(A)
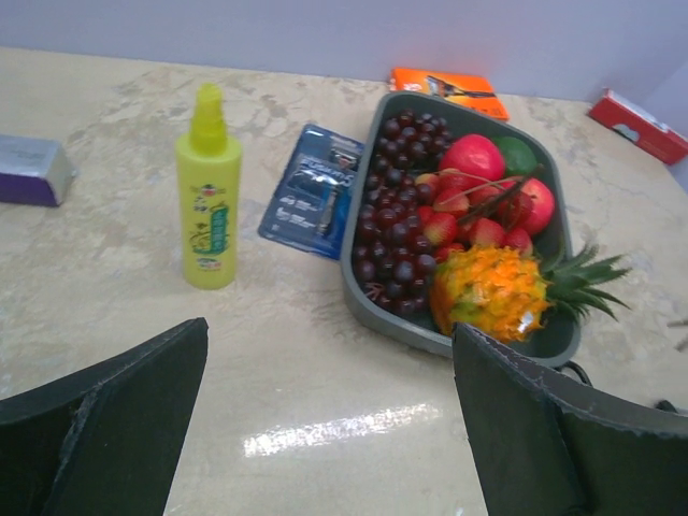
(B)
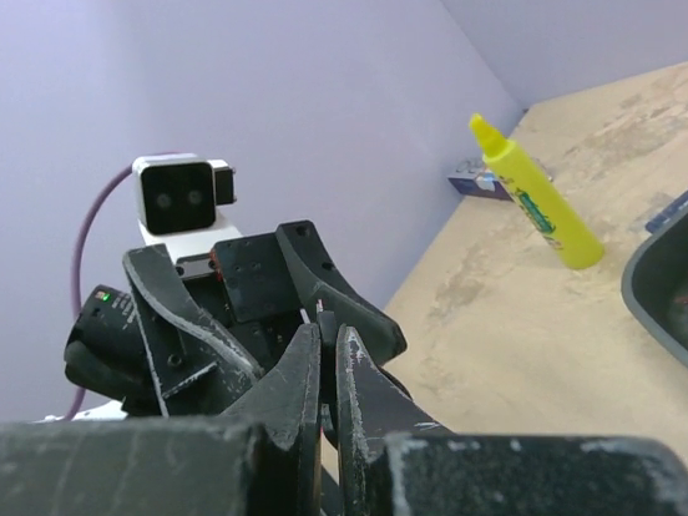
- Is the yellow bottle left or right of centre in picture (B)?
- Right
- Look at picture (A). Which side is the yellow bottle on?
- Left
